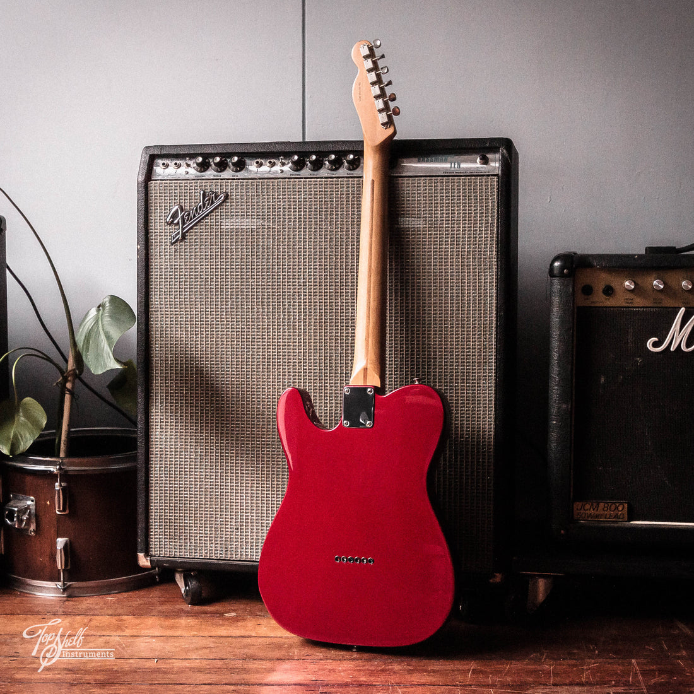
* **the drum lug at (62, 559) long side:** 0.10 meters
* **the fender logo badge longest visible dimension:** 0.12 meters
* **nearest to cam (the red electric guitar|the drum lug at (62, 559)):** the red electric guitar
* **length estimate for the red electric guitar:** 0.96 meters
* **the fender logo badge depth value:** 1.69 meters
